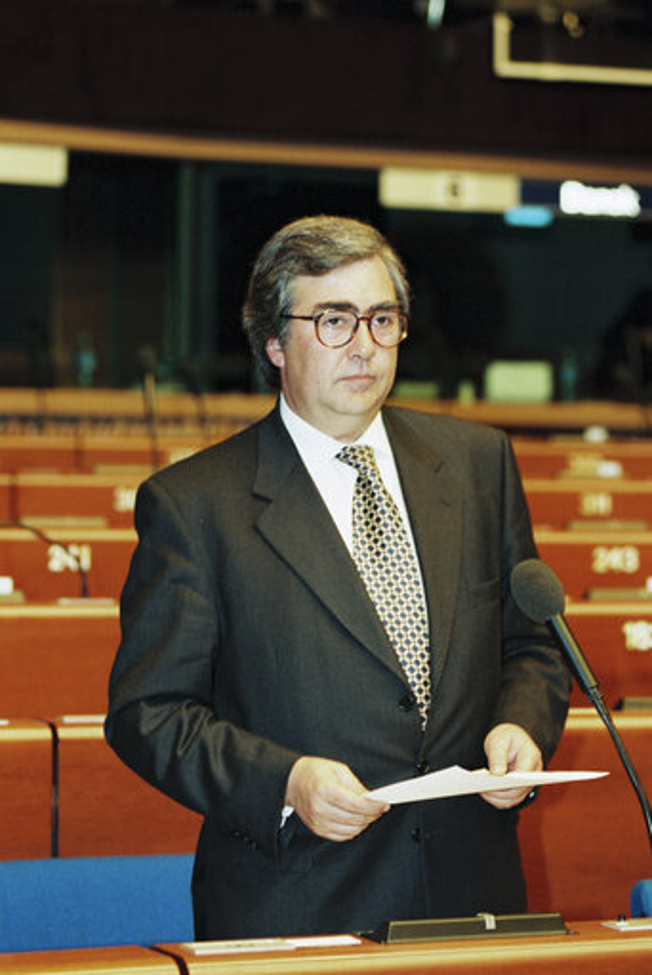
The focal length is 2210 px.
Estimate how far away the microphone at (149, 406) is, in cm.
664.5
